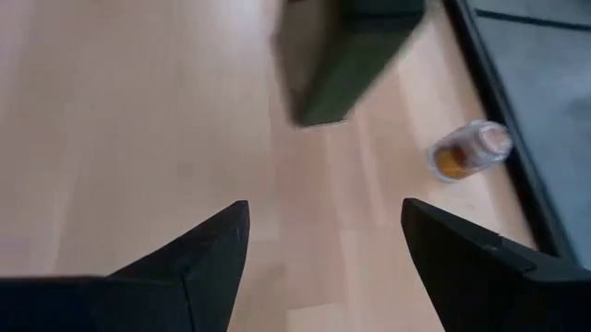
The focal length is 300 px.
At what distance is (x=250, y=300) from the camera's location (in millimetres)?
202

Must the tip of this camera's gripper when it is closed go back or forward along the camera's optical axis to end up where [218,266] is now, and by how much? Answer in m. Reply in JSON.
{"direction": "back", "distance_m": 0.033}

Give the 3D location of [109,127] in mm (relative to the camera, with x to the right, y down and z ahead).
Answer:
(-139, -29, 223)

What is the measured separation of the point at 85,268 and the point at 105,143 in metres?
0.087

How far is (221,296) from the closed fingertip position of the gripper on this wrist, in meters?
0.046

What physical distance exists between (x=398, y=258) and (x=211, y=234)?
0.202 metres

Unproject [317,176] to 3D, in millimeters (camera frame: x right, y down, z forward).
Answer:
(19, 9, 250)

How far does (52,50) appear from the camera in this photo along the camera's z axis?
0.234 metres

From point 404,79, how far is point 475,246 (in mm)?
284

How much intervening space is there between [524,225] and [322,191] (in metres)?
0.203

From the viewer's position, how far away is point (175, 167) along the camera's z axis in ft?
0.734

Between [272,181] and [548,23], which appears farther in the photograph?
[548,23]

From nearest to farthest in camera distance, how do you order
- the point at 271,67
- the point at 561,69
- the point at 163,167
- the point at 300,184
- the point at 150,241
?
the point at 150,241
the point at 163,167
the point at 300,184
the point at 271,67
the point at 561,69

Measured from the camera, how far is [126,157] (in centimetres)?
21.8

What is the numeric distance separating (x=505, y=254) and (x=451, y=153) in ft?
0.726

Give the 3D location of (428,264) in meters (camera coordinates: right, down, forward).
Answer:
(0.040, 0.029, 0.089)

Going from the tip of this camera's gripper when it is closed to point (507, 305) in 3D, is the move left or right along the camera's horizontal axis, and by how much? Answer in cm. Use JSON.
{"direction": "right", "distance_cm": 3.2}

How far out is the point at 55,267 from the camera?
18.2cm

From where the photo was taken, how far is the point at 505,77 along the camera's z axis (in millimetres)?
1785

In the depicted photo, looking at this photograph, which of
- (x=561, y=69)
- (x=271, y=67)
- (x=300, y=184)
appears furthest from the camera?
(x=561, y=69)

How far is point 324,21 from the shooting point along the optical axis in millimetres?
90

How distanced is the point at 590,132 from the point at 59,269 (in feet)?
8.182

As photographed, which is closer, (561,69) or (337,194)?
(337,194)

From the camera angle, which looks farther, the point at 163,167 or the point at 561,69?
the point at 561,69

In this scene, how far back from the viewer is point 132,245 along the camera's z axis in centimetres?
19.7

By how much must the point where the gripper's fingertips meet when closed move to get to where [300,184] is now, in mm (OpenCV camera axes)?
(-6, -3, 134)

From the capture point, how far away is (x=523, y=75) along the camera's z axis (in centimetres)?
183.8
